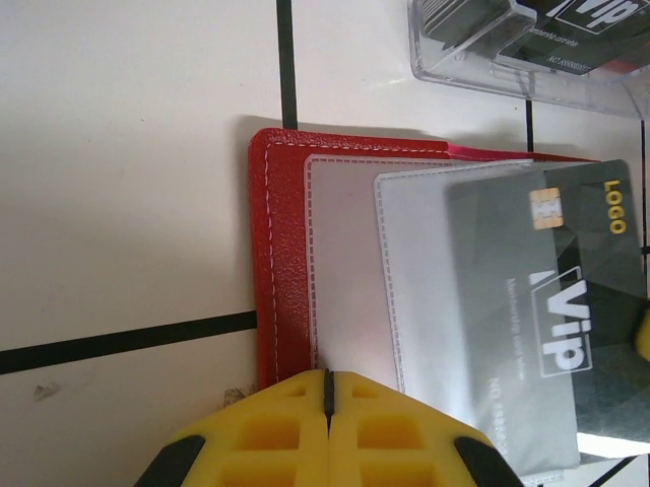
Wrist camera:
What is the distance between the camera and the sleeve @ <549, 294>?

11.3 cm

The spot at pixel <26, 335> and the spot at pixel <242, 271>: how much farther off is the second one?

2.1 cm

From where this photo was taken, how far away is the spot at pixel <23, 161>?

6.9 cm

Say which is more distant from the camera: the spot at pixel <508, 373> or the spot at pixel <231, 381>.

The spot at pixel <508, 373>

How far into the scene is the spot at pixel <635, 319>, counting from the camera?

11.7 cm

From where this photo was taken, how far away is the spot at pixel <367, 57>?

10.8 cm

